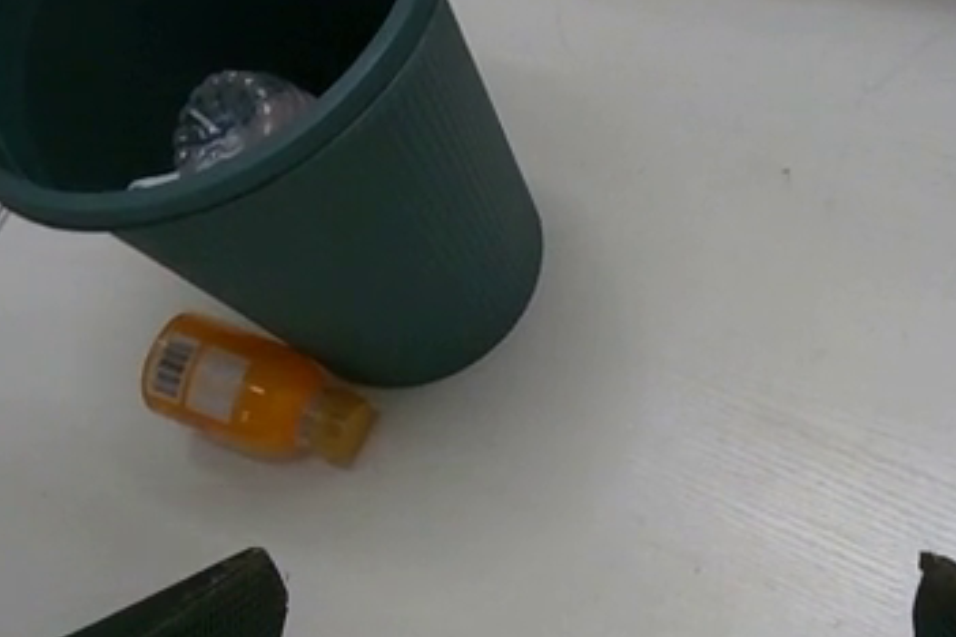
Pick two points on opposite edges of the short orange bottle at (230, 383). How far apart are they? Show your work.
Real size ≈ 12.4 cm
Edges: (154, 348), (362, 444)
Apparent size = √((362 - 154)² + (444 - 348)²) = 229 px
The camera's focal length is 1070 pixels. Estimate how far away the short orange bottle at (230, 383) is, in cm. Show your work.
Distance = focal length × real size / apparent size = 1070 × 12.4 / 229 = 57.9 cm
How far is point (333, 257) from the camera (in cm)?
47.0
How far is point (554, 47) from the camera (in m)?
0.693
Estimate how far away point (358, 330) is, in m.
0.543
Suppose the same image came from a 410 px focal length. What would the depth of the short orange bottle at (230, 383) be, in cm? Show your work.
Distance = focal length × real size / apparent size = 410 × 12.4 / 229 = 22.2 cm
